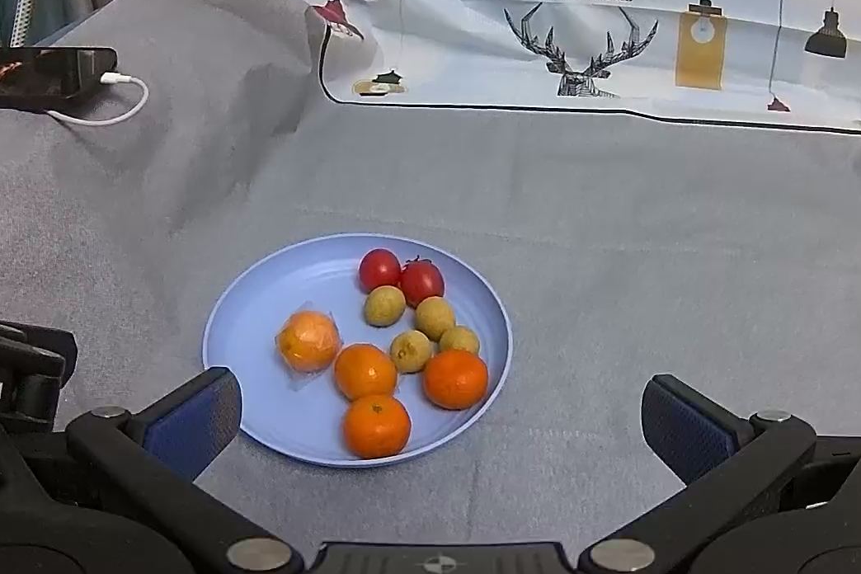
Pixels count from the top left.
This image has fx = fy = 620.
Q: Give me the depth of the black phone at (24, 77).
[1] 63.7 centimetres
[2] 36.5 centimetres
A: [2] 36.5 centimetres
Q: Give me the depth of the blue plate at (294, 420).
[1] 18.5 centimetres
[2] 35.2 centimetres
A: [2] 35.2 centimetres
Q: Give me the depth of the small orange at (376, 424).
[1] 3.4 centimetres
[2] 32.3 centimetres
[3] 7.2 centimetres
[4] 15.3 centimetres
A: [2] 32.3 centimetres
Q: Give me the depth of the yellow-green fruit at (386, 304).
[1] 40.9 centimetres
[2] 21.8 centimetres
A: [1] 40.9 centimetres
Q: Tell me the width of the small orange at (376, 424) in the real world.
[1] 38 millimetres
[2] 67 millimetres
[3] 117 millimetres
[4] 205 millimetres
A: [1] 38 millimetres
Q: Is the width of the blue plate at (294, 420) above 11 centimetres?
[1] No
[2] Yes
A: [2] Yes
